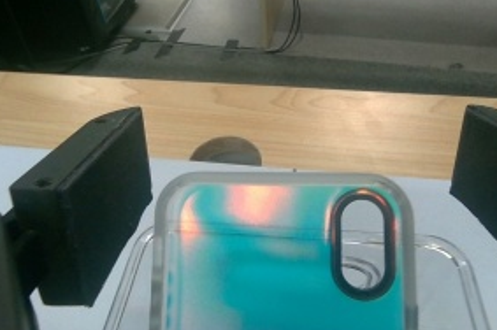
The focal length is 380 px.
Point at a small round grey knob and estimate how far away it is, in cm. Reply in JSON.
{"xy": [223, 151], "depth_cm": 26.8}
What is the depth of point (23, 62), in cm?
127.9
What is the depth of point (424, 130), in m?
0.28
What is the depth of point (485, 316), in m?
0.17
